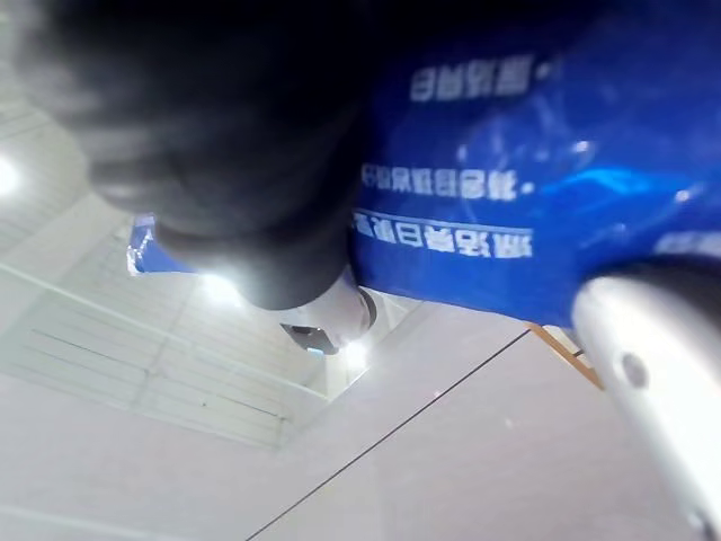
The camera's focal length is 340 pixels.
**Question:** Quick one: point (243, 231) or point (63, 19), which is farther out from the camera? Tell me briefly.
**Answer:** Looks like point (243, 231).

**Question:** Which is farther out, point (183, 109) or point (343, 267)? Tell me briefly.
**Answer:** The more distant is point (343, 267).

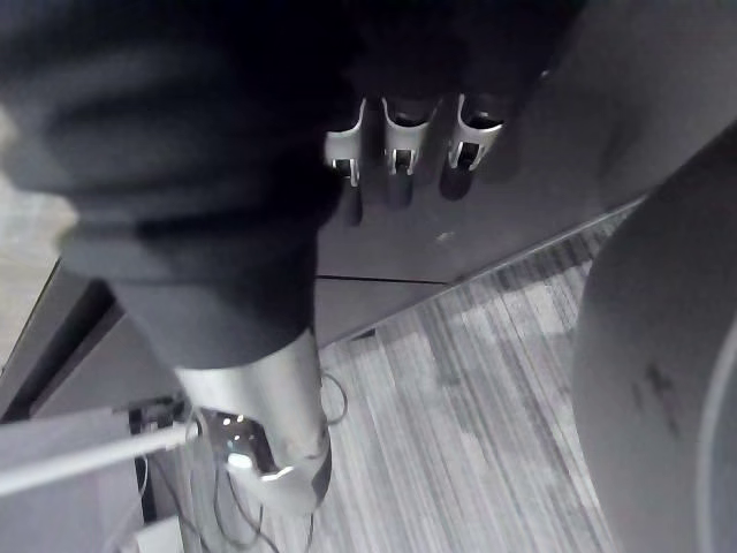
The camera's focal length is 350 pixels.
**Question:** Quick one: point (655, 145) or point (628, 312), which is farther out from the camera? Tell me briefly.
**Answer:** Looks like point (655, 145).

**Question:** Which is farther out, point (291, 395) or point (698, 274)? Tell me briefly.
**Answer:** The more distant is point (698, 274).

